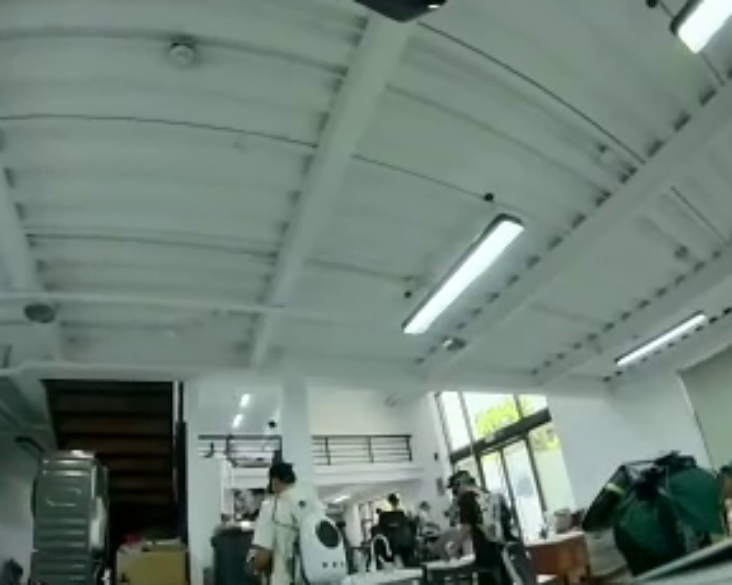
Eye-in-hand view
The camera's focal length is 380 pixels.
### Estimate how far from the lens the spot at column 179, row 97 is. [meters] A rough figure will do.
1.5 m from the camera.

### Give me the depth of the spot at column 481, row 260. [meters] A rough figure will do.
2.4 m, roughly.

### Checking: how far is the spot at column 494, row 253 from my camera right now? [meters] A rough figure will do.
I'd estimate 2.3 m.

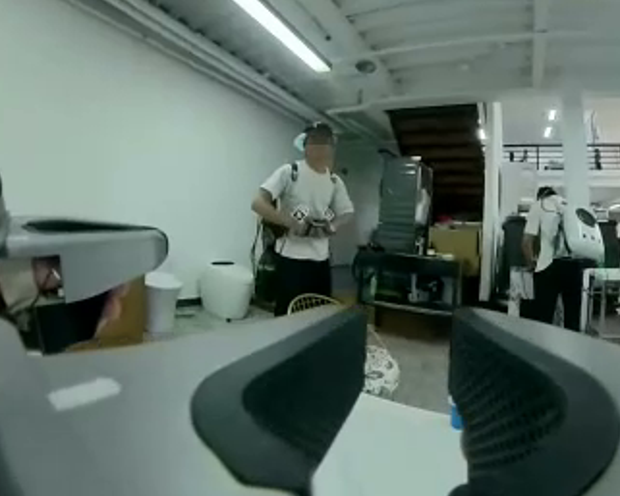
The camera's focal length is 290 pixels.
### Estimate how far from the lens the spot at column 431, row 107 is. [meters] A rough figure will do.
3.1 m from the camera.

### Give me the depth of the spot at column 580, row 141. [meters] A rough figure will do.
1.8 m, roughly.

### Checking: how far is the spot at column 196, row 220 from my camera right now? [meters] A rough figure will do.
I'd estimate 3.2 m.

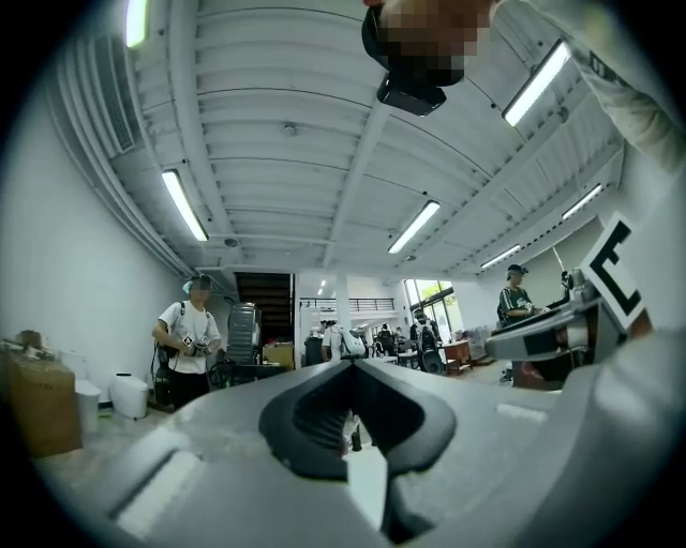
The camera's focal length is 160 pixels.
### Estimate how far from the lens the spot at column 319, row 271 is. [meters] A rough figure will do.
3.2 m from the camera.

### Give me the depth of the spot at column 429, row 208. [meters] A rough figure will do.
1.8 m, roughly.

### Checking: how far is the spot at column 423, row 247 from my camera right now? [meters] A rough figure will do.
I'd estimate 3.0 m.

